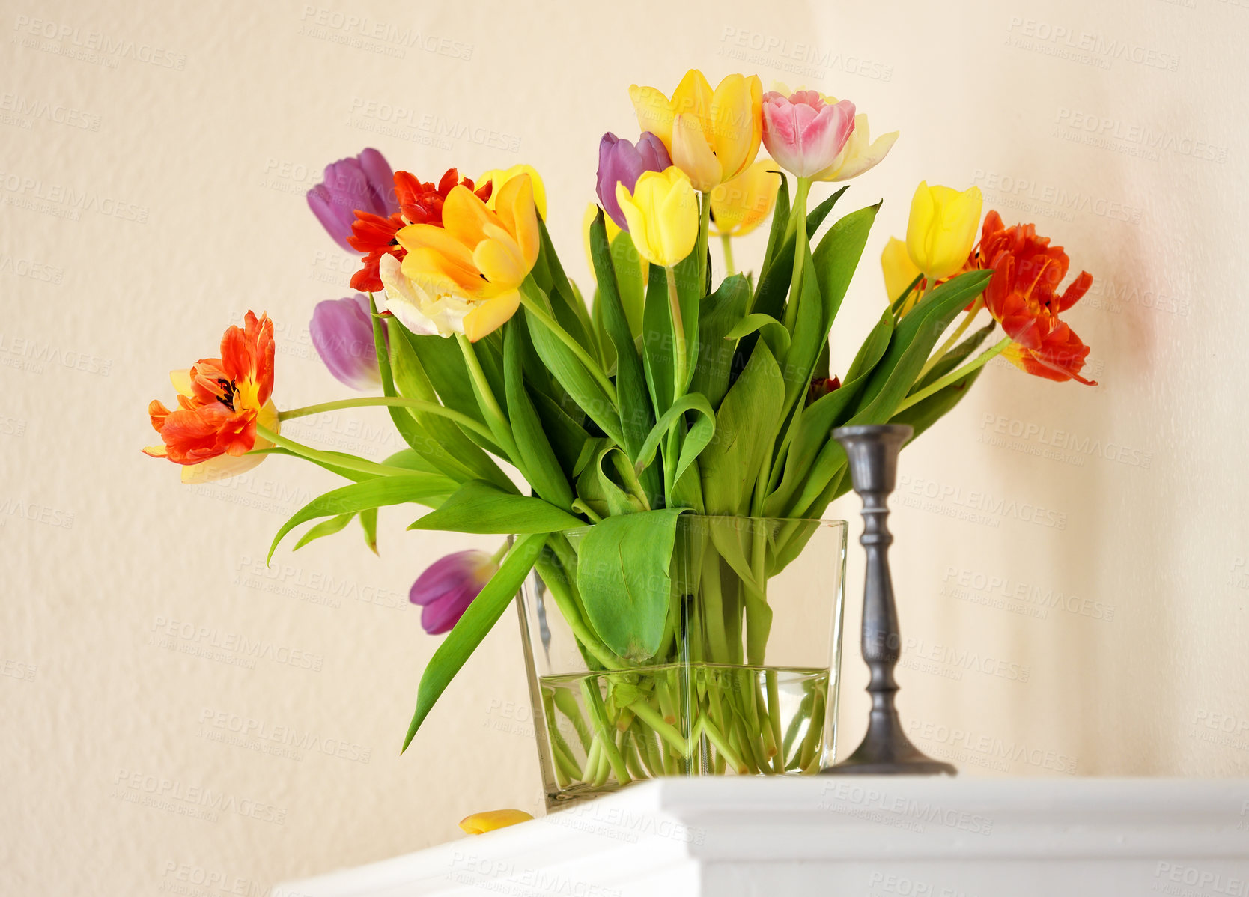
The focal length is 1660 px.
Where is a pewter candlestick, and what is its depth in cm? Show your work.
Pixel: (880, 607)
Edge pixels: (869, 427), (887, 775)
Size in pixels = √((887 - 869)² + (775 - 427)²) = 348 px
Actual size ≈ 14.9 cm
Depth = focal length × actual size / size in pixels = 1660 × 14.9 / 348 = 71.1 cm
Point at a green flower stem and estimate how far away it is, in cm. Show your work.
Pixel: (676, 388)
Edge pixels: (669, 505), (676, 275)
Size in pixels = √((676 - 669)² + (505 - 275)²) = 230 px
Actual size ≈ 11.1 cm
Depth = focal length × actual size / size in pixels = 1660 × 11.1 / 230 = 80.1 cm
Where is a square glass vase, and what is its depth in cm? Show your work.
Pixel: (699, 665)
Edge pixels: (535, 722), (842, 603)
Size in pixels = √((842 - 535)² + (722 - 603)²) = 329 px
Actual size ≈ 16.2 cm
Depth = focal length × actual size / size in pixels = 1660 × 16.2 / 329 = 81.7 cm
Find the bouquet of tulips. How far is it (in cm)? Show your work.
Pixel: (632, 386)
Edge pixels: (190, 476), (1067, 259)
Size in pixels = √((1067 - 190)² + (476 - 259)²) = 903 px
Actual size ≈ 45.1 cm
Depth = focal length × actual size / size in pixels = 1660 × 45.1 / 903 = 82.9 cm
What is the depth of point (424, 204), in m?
0.782
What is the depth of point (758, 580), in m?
0.812
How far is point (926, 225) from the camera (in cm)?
86.0
